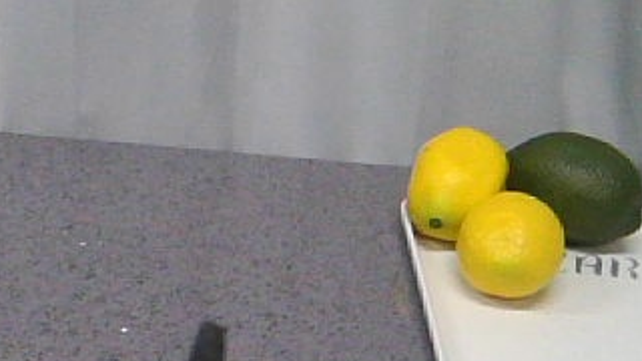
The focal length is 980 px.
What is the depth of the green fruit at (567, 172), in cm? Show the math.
True span ≈ 8.5 cm
Edge pixels: (530, 139), (633, 232)
Apparent span = √((633 − 530)² + (232 − 139)²) = 139 px
Depth = focal length × true span ÷ apparent span = 980 × 8.5 ÷ 139 = 59.9 cm
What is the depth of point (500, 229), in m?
0.559
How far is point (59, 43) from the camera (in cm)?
74.0
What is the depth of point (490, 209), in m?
0.572
